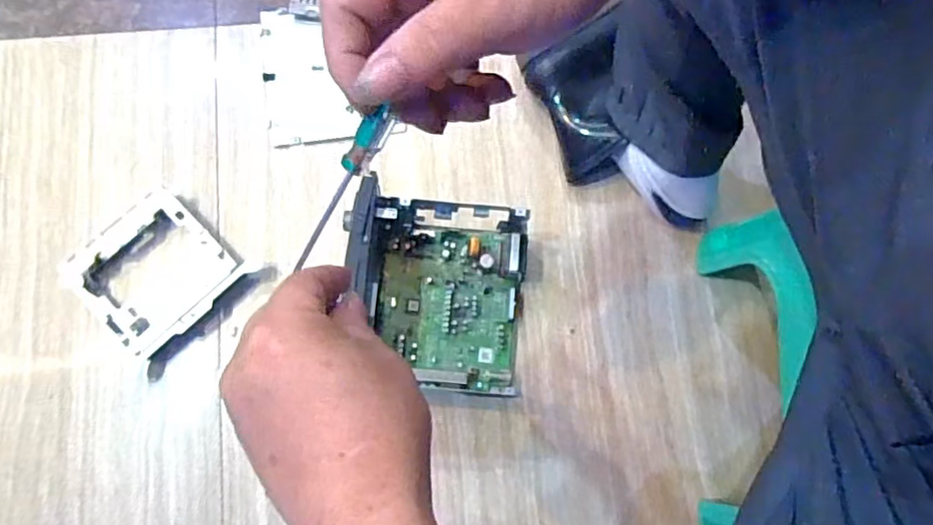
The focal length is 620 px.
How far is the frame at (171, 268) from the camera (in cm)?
67.9
